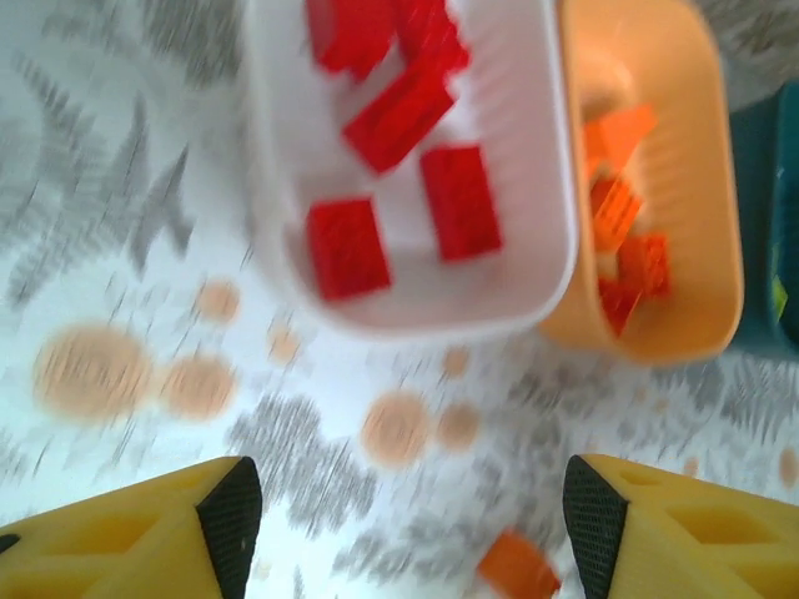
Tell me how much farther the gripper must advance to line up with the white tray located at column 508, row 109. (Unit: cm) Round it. roughly 23 centimetres
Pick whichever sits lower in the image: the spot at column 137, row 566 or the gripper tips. the spot at column 137, row 566
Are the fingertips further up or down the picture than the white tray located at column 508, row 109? down
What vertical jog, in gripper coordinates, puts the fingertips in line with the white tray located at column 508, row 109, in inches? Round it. up by 2 inches
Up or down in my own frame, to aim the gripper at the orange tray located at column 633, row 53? up
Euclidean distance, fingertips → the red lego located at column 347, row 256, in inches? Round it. roughly 6 inches
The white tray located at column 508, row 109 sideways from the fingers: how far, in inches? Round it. right by 2 inches
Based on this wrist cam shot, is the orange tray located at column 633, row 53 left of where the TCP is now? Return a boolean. false
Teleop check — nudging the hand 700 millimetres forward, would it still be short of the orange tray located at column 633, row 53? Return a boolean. false
